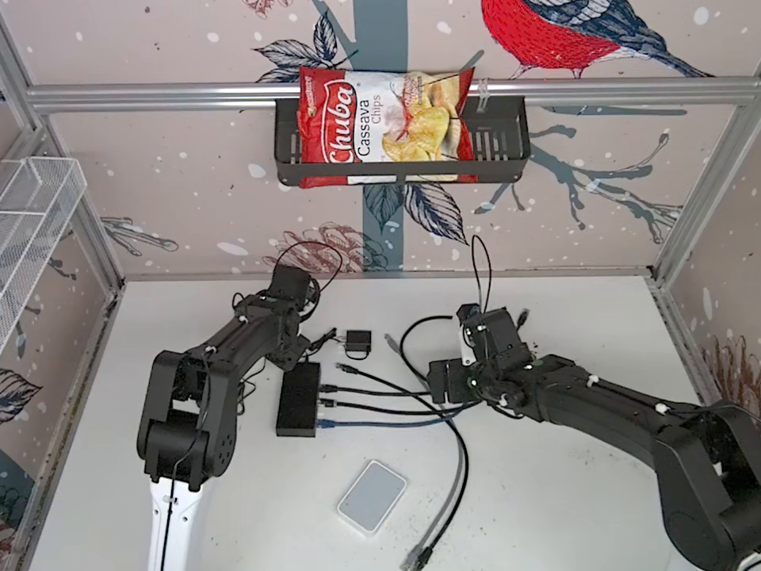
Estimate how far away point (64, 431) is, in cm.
105.6
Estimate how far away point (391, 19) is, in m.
0.914
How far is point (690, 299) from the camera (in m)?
1.216
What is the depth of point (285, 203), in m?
1.163
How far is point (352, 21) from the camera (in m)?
0.915
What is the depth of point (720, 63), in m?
0.935
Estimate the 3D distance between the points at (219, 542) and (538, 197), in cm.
87.0
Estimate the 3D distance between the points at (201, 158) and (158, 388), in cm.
60.2
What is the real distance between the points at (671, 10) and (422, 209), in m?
0.524
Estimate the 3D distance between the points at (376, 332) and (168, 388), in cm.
57.1
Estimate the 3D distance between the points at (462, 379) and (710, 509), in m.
0.412
